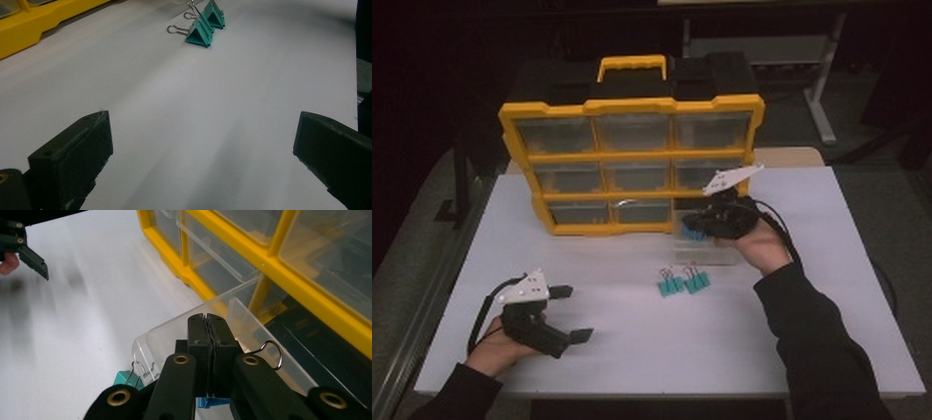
depth from camera for the teal clip seen at (125,378)
[cm] Roughly is fine. 18
camera to the organizer seen at (272,263) distance pls
[cm] Roughly is fine. 13
Which sits closer to the camera, the blue clip seen at (210,402) or point (51,387), in this frame? blue clip seen at (210,402)
Pick the nearer of point (323,318) and point (91,338). point (323,318)
